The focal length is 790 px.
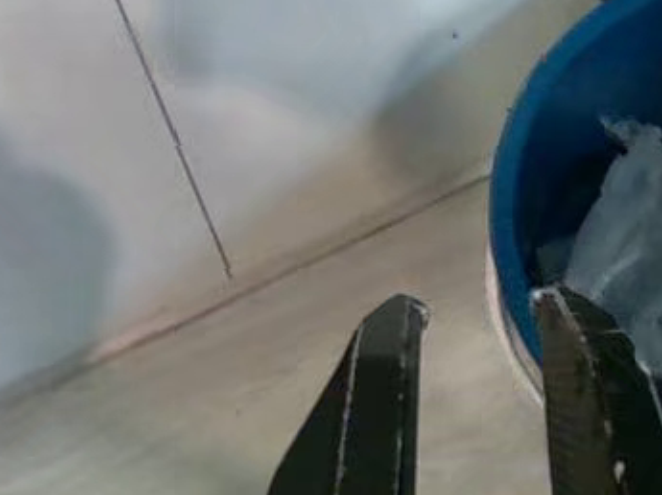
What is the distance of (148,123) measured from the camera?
30.20 inches

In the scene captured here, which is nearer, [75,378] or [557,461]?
[557,461]

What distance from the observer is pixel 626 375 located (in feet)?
0.267

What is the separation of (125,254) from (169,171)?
86 mm

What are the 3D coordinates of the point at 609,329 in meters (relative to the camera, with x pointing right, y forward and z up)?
(0.033, 0.090, -0.010)

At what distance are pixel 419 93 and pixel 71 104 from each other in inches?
13.29

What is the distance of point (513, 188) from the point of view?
1.289 feet

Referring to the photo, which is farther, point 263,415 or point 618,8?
point 263,415

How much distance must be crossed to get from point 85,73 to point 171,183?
153 millimetres

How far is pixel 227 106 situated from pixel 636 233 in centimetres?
39.7

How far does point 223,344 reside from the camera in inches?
27.43

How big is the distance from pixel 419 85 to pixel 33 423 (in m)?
0.452

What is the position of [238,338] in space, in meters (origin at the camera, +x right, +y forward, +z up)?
(-0.078, 0.696, -0.079)

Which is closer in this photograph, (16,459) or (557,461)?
(557,461)

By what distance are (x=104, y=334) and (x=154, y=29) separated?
302 mm

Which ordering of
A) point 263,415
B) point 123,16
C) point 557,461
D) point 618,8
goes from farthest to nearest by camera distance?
point 123,16, point 263,415, point 618,8, point 557,461

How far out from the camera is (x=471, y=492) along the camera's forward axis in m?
0.624

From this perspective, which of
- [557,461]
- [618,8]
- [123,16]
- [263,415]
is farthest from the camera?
[123,16]

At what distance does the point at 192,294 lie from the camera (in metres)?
0.712

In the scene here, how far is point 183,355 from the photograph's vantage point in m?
0.701

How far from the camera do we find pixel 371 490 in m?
0.071

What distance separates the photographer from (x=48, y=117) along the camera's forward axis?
31.10 inches

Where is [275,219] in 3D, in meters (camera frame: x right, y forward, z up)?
(-0.048, 0.715, 0.025)
